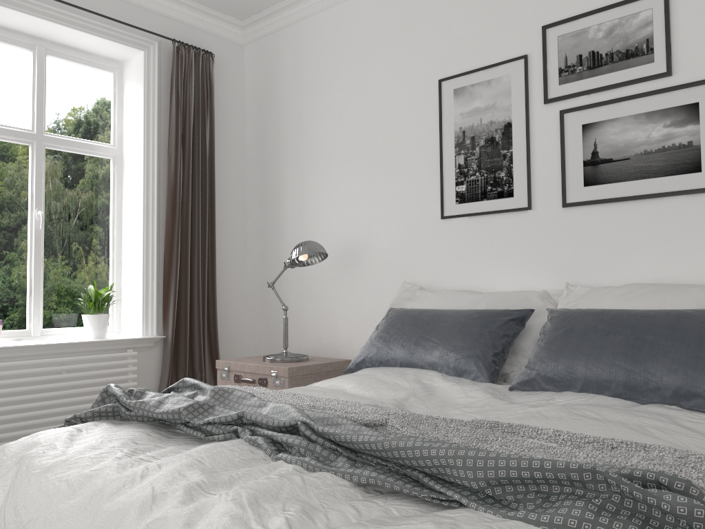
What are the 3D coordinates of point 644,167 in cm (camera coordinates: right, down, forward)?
(133, -44, 278)

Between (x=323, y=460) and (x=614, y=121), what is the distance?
2219 mm

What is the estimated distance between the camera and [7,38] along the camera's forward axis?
3793 millimetres

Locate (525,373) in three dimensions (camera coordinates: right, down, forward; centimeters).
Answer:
(68, 43, 239)

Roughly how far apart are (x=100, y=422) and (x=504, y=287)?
208 cm

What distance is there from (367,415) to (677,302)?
4.59 ft

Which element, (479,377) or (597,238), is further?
(597,238)

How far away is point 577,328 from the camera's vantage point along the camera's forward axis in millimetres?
2397

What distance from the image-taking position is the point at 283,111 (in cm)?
443

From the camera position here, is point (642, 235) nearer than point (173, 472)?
No

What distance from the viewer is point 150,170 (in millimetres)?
4135

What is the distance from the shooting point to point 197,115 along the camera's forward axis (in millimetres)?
4282

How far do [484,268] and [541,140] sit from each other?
0.72 meters

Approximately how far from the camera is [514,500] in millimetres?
1130

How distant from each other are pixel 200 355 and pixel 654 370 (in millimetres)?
2955

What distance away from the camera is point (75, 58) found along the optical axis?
13.5 ft

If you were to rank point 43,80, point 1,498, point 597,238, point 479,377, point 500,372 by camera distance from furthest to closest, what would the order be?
point 43,80
point 597,238
point 500,372
point 479,377
point 1,498

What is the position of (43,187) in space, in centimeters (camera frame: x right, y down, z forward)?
(-199, -50, 392)

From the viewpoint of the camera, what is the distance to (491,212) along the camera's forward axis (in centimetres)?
328

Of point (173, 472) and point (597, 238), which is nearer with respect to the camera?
point (173, 472)

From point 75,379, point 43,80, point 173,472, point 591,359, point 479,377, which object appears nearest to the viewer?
point 173,472

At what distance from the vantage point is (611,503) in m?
1.02

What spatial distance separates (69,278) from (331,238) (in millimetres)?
1753
